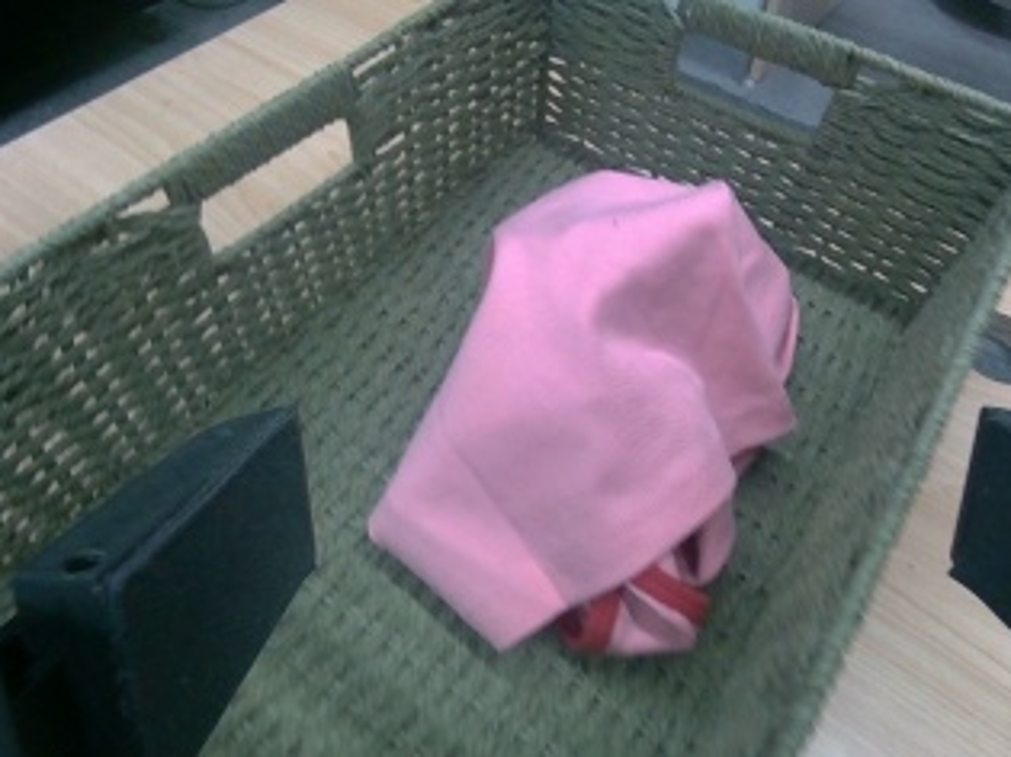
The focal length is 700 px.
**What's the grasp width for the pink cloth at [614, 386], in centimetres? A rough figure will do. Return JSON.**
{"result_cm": 11}

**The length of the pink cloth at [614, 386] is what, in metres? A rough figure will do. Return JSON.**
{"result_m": 0.18}

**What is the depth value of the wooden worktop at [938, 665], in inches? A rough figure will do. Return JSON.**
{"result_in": 11}

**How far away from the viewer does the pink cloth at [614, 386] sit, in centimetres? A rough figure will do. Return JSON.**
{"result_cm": 23}

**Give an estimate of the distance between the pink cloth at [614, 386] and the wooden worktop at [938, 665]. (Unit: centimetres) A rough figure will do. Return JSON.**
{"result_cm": 17}

